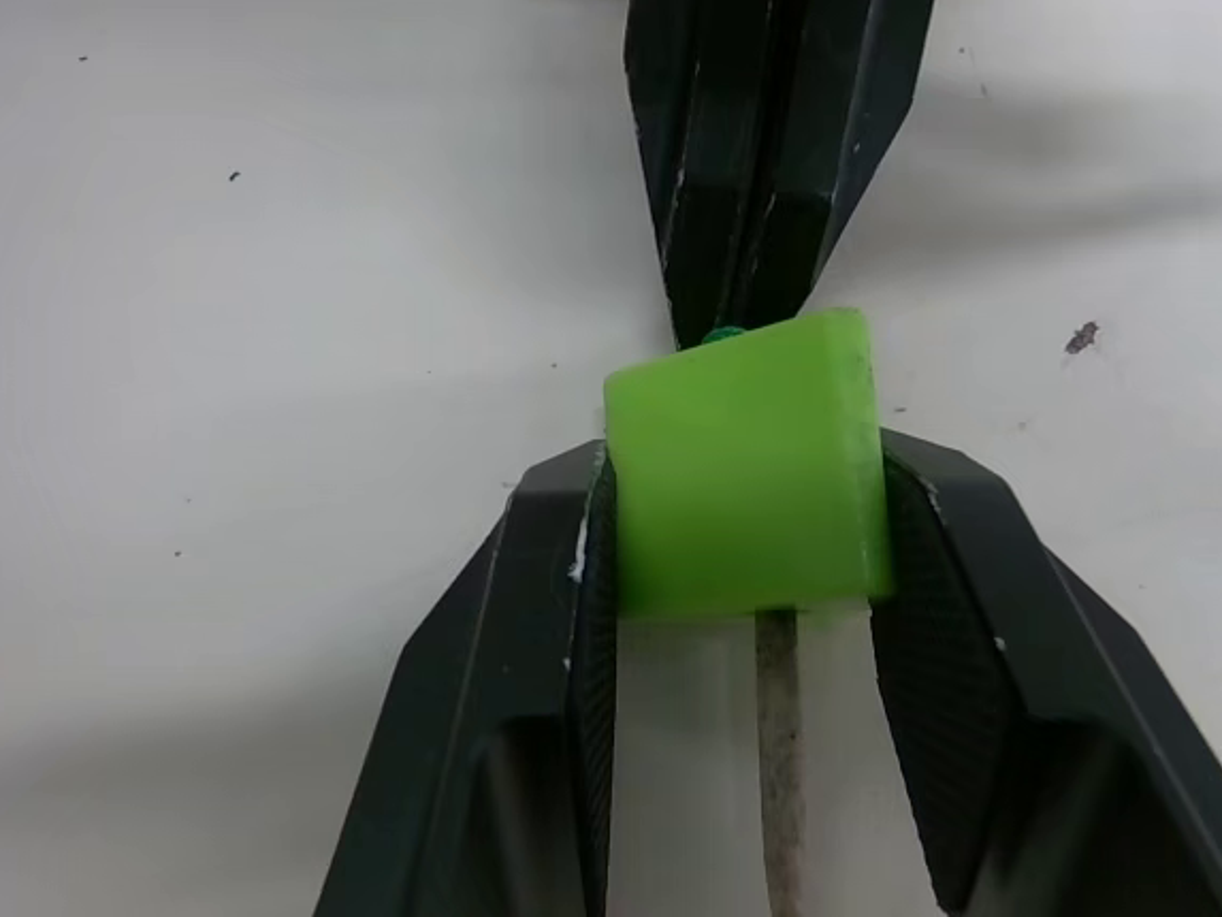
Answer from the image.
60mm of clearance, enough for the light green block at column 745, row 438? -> Yes.
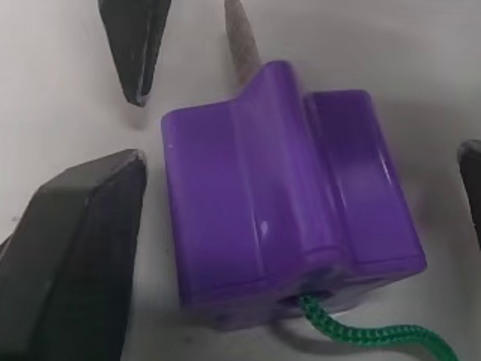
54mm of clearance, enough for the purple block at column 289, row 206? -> Yes.
